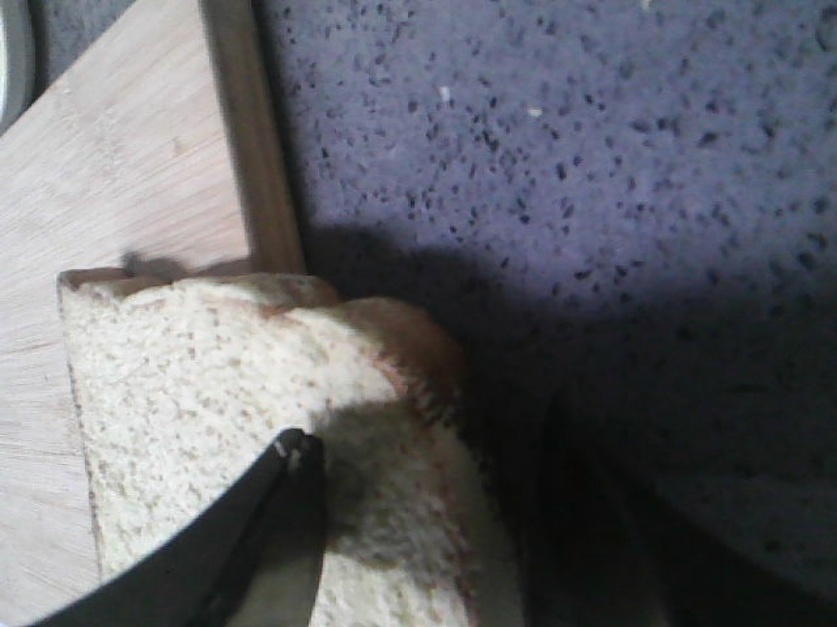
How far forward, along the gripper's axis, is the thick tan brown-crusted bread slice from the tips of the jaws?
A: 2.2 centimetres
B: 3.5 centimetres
B: 3.5 centimetres
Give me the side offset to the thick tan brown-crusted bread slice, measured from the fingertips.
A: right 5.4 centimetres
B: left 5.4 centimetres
B: left 5.4 centimetres
